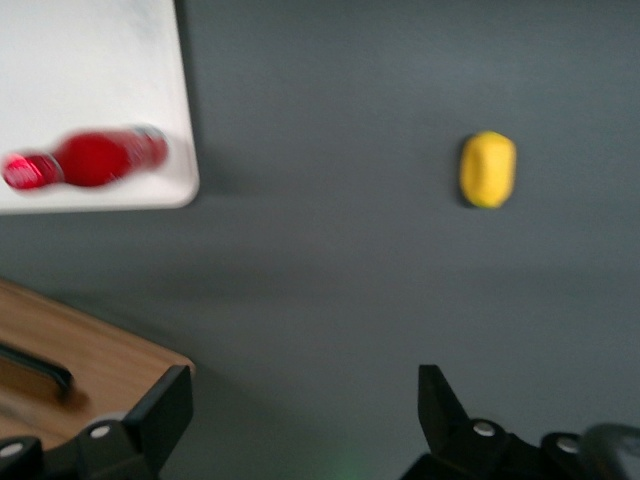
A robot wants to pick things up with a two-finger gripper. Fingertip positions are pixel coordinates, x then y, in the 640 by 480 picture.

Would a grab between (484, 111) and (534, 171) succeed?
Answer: No

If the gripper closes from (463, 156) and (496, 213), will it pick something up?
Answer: No

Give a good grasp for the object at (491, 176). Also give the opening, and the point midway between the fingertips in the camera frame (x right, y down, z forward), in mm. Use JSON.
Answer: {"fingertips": [[442, 169], [522, 171]], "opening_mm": 89, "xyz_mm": [175, -78, 424]}

